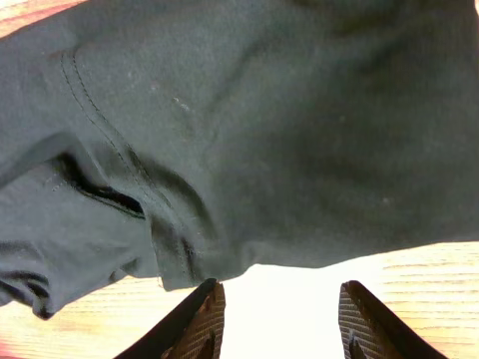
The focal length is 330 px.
The gap between the jaw tips and the garment near [209, 138] is about 0.13 m.
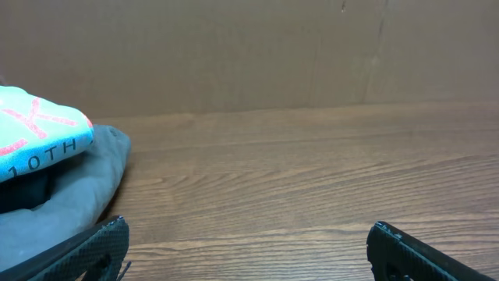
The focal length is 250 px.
The gap between the jaw tips and the grey cloth near [86, 176] is about 0.28 m.
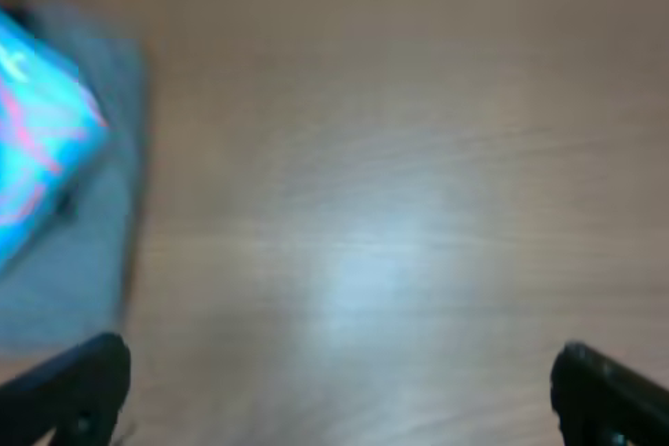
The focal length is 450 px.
The gap between the jaw tips and the grey cloth near [50, 300] is about 0.31 m.
